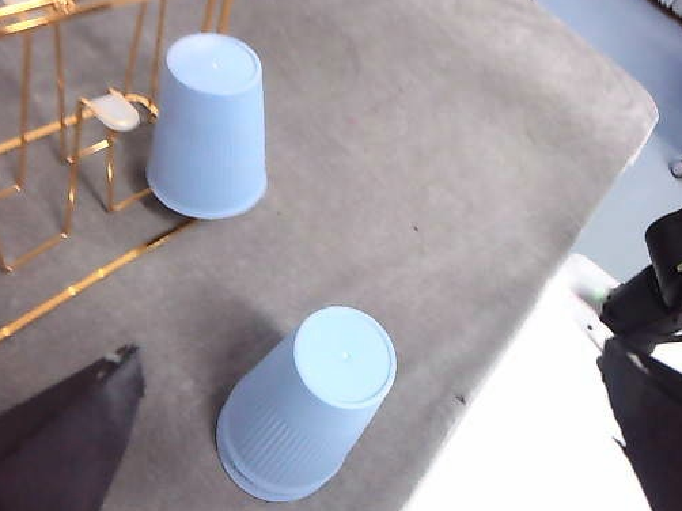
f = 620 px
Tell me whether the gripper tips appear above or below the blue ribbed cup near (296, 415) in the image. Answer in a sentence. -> In the image, the gripper tips are above the blue ribbed cup near (296, 415).
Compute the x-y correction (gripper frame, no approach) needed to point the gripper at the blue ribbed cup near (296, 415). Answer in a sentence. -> Go 4.1 centimeters to the left and 13.9 centimeters down.
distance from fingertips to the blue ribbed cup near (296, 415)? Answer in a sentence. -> It measures 21.3 centimeters.
